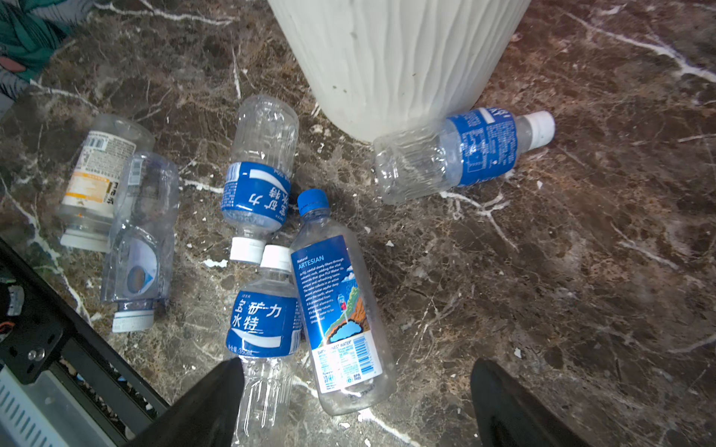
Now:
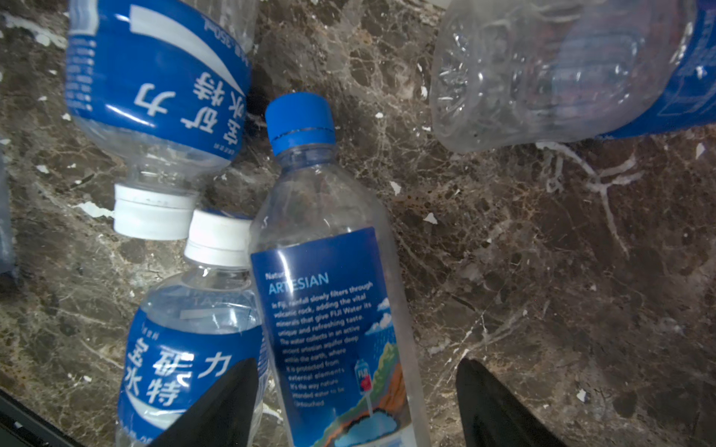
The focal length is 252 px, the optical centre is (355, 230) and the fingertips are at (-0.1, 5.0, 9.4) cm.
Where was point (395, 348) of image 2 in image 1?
[357, 289]
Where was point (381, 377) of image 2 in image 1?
[351, 303]
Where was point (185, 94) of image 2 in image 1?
[266, 196]
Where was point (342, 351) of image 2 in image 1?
[331, 290]
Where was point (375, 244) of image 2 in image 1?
[344, 242]
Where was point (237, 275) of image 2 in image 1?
[284, 275]
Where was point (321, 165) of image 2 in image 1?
[322, 217]
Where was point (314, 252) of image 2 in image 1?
[317, 247]
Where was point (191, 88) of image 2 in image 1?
[268, 193]
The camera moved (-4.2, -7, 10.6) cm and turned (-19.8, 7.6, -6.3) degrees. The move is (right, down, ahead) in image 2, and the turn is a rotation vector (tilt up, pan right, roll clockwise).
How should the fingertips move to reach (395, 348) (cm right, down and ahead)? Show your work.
In image 1: (357, 289)
Lens distortion: small
With the camera's turn undone = (357, 289) rotated by (19.8, -7.6, 6.3) degrees = (322, 199)
Parallax in y = 199 − 348 = -149 px
Pixels from centre = 199 − 230 = -31 px
Depth = (focal length × move down − pixels from centre × move ahead) / parallax = (252 × (-7) − (-31) × 10.6) / (-149) = (-1764 − (-328.6)) / (-149) = -1435.4 / (-149) = 9.6 cm
Right of the camera ≈ 1.5 cm
Down from the camera ≈ 4.2 cm
From the fingertips = (right, down, depth) − fingertips = (1.5, 4.2, 9.6) − (-0.1, 5.0, 9.4) = (1.6, -0.8, 0.2) cm
Between the fingers? maybe
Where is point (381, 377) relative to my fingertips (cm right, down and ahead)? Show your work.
In image 1: (351, 303)
Lens distortion: small
With the camera's turn undone = (351, 303) rotated by (19.8, -7.6, 6.3) degrees = (315, 212)
Parallax in y = 212 − 377 = -165 px
Pixels from centre = 212 − 230 = -18 px
Depth = (focal length × move down − pixels from centre × move ahead) / parallax = (252 × (-7) − (-18) × 10.6) / (-165) = (-1764 − (-190.8)) / (-165) = -1573.2 / (-165) = 9.5 cm
Right of the camera ≈ 1.0 cm
Down from the camera ≈ 5.2 cm
From the fingertips = (right, down, depth) − fingertips = (1.0, 5.2, 9.5) − (-0.1, 5.0, 9.4) = (1.1, 0.2, 0.1) cm
Between the fingers? yes
